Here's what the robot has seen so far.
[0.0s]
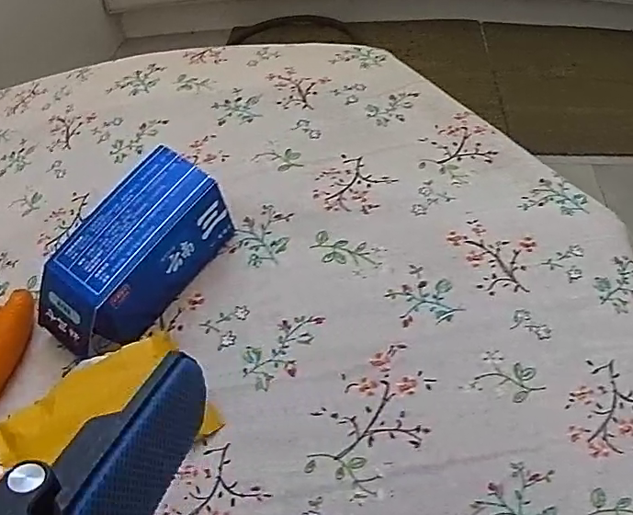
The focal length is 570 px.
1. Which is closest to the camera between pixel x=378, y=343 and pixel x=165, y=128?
pixel x=378, y=343
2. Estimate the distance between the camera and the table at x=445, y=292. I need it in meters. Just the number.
0.311
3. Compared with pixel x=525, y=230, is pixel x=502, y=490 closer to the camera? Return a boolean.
True
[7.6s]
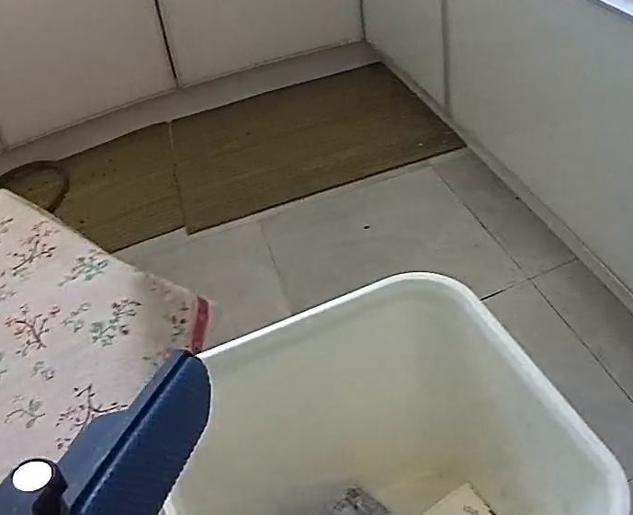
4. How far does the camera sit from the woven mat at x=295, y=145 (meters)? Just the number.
1.015
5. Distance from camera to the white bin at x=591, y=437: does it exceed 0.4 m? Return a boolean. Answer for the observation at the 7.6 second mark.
False
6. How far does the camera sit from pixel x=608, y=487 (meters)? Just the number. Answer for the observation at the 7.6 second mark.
0.242
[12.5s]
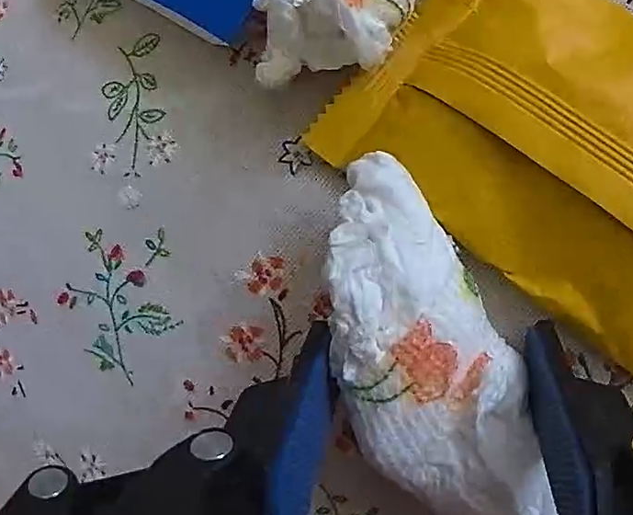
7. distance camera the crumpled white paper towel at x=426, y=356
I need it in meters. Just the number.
0.106
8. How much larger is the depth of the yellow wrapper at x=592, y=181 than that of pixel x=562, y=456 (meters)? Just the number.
0.020
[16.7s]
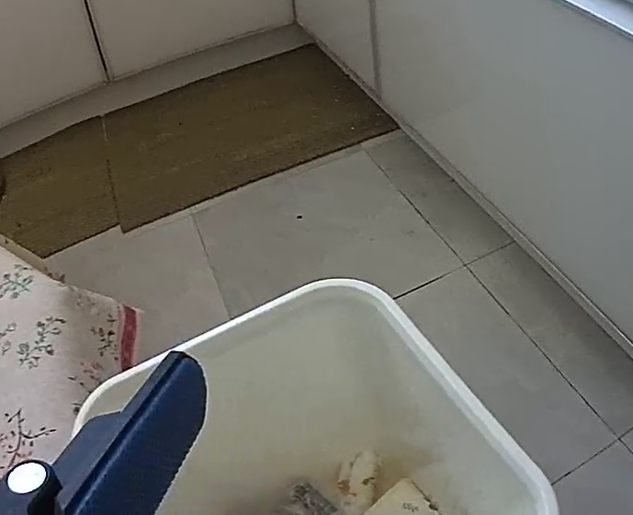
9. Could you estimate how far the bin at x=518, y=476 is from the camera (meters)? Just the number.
0.266
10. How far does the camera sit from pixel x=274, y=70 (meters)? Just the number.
1.124
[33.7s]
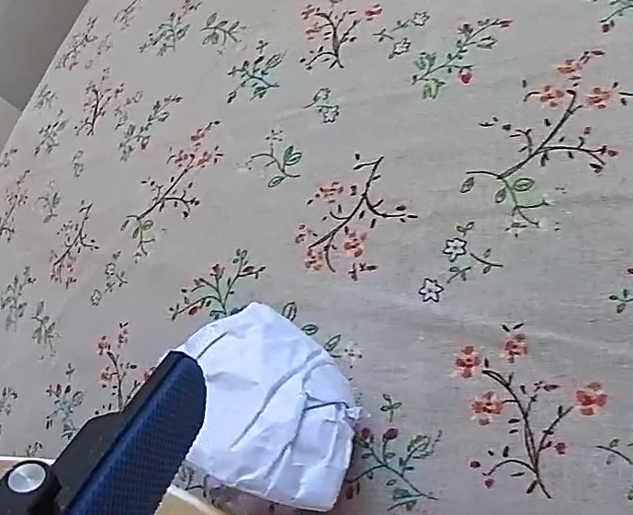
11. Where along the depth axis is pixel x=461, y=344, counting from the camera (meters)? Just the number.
0.197
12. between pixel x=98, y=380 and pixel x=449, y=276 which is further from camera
pixel x=98, y=380
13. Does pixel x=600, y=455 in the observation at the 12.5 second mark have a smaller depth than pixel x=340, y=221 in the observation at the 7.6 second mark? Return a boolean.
True
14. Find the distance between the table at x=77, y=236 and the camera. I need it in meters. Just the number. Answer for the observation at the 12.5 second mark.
0.160
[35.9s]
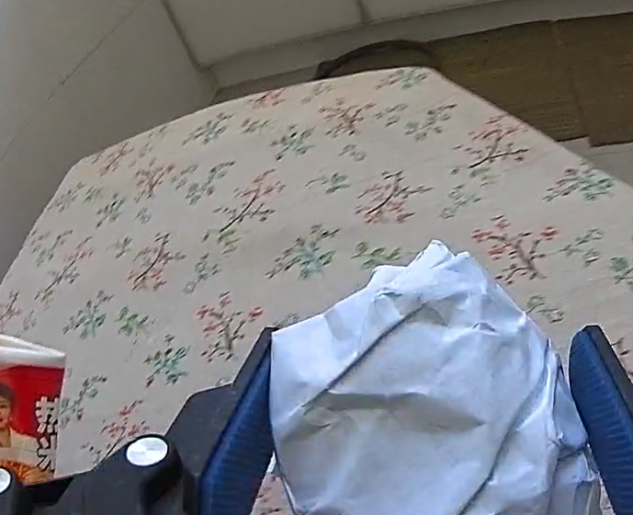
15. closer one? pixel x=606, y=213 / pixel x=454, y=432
pixel x=454, y=432
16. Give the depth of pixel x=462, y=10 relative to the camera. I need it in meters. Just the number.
0.974
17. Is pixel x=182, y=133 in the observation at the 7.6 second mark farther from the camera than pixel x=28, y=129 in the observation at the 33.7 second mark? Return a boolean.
True
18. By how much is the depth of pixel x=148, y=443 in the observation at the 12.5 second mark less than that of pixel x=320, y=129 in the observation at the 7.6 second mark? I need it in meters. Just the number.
0.889
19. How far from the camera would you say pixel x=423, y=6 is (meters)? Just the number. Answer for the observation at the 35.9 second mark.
0.970
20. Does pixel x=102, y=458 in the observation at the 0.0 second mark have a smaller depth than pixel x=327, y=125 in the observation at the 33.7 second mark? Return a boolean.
True
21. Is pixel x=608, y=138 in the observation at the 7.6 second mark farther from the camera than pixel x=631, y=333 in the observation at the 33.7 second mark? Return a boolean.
True
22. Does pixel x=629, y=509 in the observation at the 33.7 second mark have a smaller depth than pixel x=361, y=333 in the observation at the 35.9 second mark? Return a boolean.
False
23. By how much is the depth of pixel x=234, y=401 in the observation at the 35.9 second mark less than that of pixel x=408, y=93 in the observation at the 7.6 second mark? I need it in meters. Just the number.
0.988
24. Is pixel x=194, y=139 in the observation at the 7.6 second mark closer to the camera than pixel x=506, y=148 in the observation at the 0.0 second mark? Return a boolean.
False
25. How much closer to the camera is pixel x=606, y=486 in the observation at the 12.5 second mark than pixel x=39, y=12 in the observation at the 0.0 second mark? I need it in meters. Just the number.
0.749
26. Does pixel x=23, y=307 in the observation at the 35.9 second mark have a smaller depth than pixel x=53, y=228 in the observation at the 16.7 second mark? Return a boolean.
True
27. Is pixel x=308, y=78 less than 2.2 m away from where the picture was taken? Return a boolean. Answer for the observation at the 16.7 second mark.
True
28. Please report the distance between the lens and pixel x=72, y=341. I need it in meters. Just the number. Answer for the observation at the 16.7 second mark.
0.394
